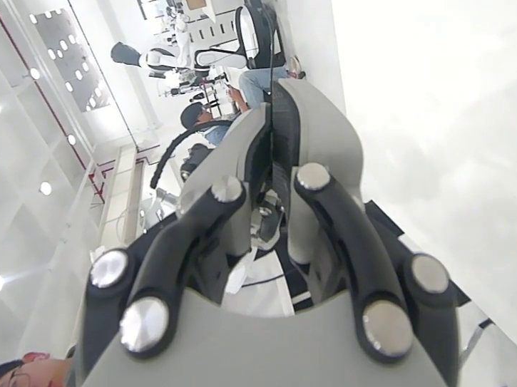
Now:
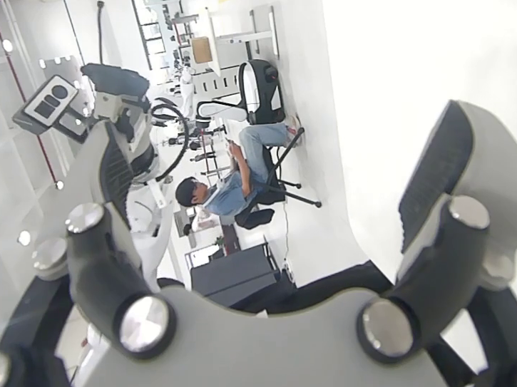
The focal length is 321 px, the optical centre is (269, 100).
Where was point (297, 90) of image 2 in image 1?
[296, 32]
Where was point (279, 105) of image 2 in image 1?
[278, 49]
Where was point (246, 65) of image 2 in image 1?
[242, 8]
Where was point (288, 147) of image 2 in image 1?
hidden
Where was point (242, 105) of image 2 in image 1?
[240, 51]
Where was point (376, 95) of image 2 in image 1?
[385, 32]
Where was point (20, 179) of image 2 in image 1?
[32, 135]
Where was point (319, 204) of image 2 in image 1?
hidden
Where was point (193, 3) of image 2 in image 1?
out of view
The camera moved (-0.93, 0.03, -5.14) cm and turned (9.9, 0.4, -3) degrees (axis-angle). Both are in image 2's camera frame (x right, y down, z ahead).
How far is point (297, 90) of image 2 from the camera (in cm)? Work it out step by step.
Same point in image 1: (296, 32)
Lens distortion: small
With the camera's turn undone = (296, 32) rotated by (-9.9, -0.4, 3) degrees = (295, 90)
Shift in x = 295 - 297 = -2 px, too small to triangulate
Depth by eye: about 272.4 cm
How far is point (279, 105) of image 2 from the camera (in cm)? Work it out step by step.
Same point in image 1: (278, 49)
Lens distortion: small
With the camera's turn undone = (278, 49) rotated by (-9.9, -0.4, 3) degrees = (277, 105)
Shift in x = 277 - 279 = -2 px, too small to triangulate
Depth by eye: about 315.9 cm
